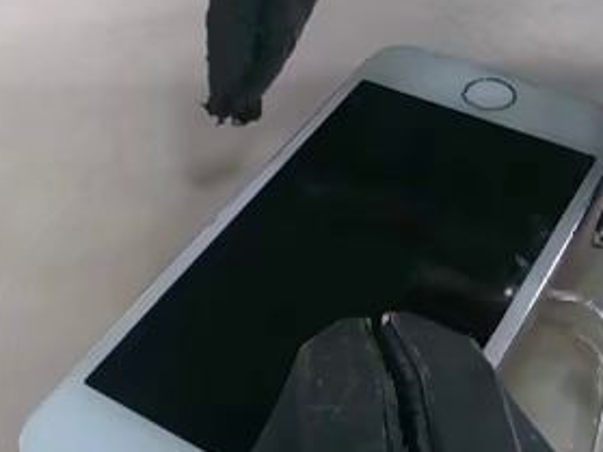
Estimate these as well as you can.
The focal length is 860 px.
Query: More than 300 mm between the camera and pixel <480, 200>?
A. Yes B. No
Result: B.
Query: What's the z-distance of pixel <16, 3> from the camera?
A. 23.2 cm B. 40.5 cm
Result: A.
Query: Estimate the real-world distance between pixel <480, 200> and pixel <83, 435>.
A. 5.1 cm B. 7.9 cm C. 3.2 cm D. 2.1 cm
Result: B.
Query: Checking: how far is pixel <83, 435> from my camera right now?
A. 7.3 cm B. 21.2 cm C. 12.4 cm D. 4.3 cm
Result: C.
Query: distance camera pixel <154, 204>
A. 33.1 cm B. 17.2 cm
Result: B.
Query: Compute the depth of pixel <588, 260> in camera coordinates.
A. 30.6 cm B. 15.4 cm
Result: B.
